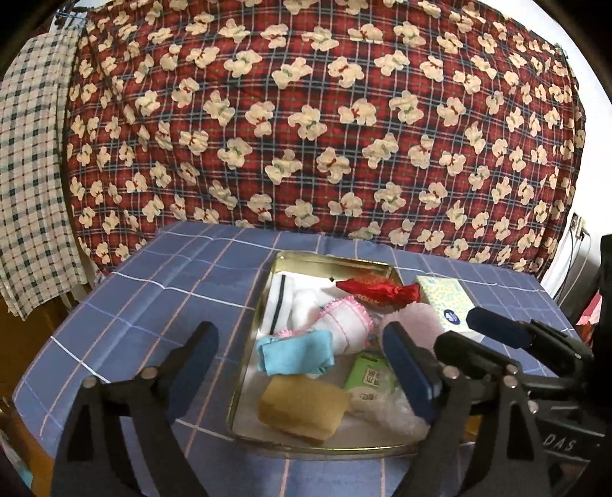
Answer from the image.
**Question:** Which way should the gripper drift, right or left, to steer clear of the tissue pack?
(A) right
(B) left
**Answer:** B

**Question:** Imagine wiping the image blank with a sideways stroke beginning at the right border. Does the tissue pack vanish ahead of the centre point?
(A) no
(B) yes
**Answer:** B

